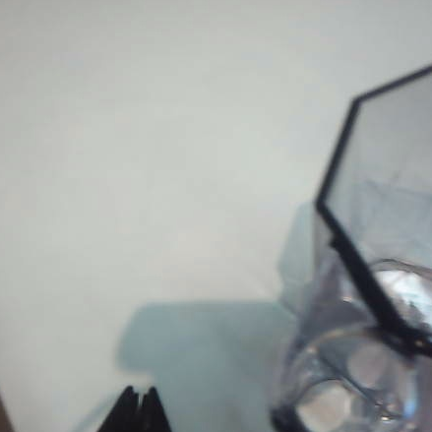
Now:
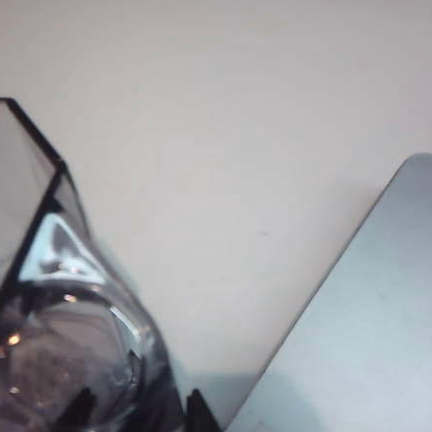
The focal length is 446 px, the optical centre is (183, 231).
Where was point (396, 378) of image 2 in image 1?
out of view
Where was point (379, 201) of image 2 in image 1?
out of view
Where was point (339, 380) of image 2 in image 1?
out of view
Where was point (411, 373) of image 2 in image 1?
out of view
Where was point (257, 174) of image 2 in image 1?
out of view
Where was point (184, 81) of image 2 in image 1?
out of view
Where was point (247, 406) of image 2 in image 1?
out of view
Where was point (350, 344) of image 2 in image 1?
out of view
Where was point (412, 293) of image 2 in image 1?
out of view
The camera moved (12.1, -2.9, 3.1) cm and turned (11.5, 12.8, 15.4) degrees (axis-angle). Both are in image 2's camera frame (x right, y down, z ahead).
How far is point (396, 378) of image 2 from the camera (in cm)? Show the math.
Match in image 1: out of view, so can't triangulate
Depth by eye ≈ 13.7 cm
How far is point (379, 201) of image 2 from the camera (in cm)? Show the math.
Match in image 1: out of view, so can't triangulate
Depth by eye ≈ 17.7 cm
